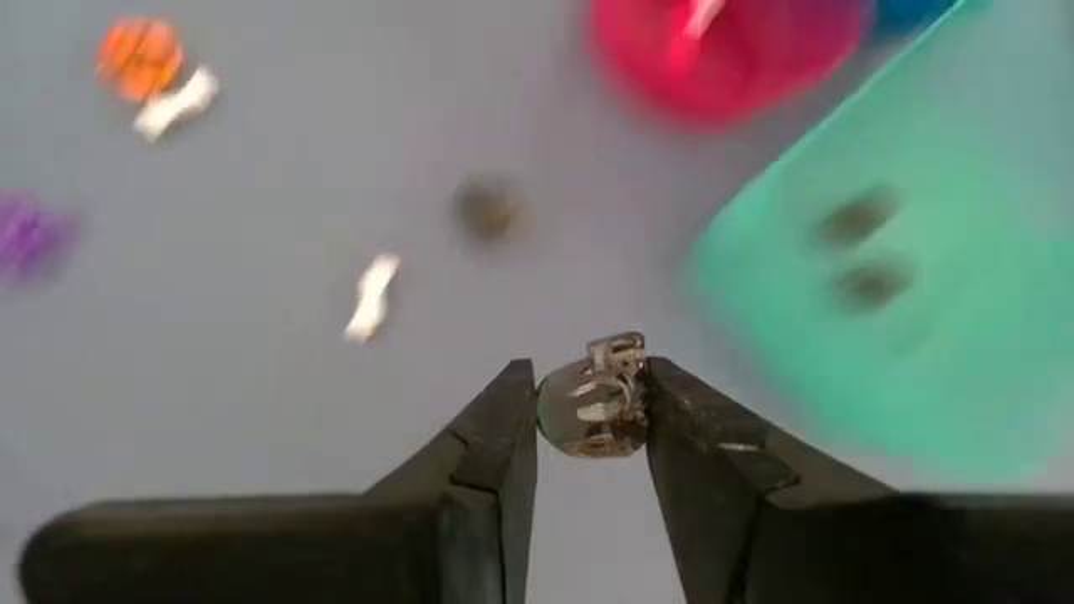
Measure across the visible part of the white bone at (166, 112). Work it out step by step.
Physical span: about 3.4 cm
Edge pixels: (137, 132), (215, 79)
Span in pixels = sqrt((215 - 137)^2 + (132 - 79)^2) = 94 px
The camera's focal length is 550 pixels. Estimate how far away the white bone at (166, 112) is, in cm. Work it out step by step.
Distance = focal length * physical span / span in pixels = 550 * 3.4 / 94 = 19.9 cm
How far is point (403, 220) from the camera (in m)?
0.21
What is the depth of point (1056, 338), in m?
0.27
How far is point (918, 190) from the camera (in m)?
0.27
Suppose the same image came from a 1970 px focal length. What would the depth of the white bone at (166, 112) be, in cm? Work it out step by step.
Distance = focal length * physical span / span in pixels = 1970 * 3.4 / 94 = 71.3 cm
